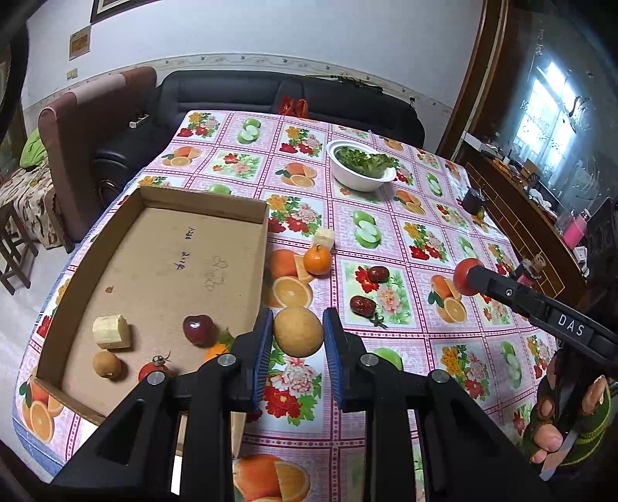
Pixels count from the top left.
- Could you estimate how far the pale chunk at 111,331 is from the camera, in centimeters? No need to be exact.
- 16 cm.
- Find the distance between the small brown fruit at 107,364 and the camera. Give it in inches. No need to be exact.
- 6 in.
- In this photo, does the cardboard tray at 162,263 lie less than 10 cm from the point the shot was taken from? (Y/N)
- N.
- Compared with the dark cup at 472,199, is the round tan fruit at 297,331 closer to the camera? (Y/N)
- Y.
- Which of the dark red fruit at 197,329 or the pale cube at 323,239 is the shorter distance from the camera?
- The dark red fruit.
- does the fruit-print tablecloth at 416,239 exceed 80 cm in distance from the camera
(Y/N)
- N.
